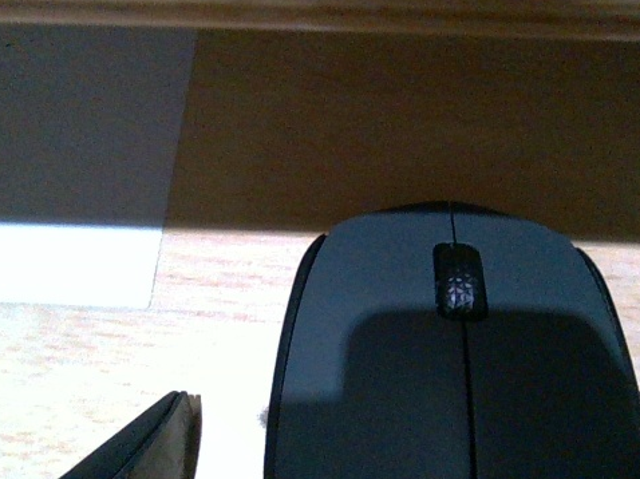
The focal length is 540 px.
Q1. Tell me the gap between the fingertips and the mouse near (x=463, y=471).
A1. It's 1.1 inches.

